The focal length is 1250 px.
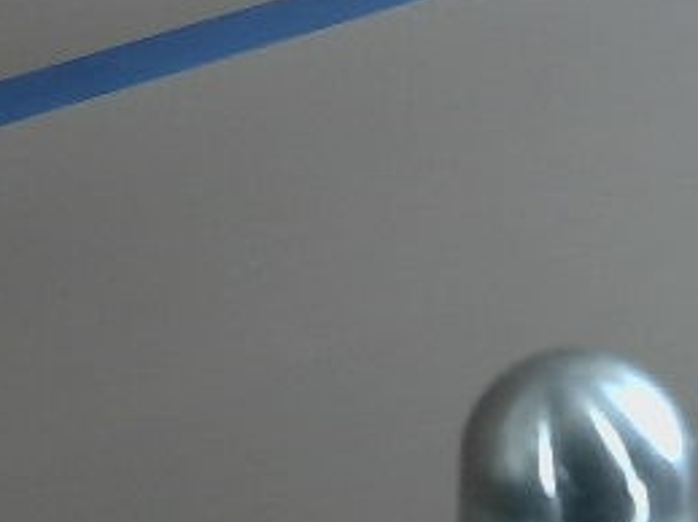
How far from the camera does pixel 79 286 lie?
0.974 ft

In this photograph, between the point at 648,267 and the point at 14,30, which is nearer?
the point at 14,30

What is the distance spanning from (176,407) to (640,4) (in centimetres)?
15.3

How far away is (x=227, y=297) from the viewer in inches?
11.94

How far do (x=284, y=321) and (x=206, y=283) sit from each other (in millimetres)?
21

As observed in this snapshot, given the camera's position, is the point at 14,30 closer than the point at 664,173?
Yes

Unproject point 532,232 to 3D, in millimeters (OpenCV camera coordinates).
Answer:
(46, -7, 315)

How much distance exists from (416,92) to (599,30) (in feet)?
0.168

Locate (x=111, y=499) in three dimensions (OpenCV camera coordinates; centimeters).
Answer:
(-5.4, 5.5, 30.3)

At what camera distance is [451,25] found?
306mm

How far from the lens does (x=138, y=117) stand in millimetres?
295

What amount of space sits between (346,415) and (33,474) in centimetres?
7.2

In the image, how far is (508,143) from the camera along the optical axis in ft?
1.023

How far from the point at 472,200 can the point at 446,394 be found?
4.9 cm

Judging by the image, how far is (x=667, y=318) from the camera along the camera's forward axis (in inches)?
12.78

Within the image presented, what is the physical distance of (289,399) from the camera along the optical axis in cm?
30.8

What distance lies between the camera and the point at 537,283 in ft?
1.040

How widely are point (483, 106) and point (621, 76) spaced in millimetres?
38

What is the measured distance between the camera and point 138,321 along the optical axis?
30.0cm

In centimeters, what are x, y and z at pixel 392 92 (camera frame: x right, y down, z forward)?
(1.0, -4.1, 30.5)
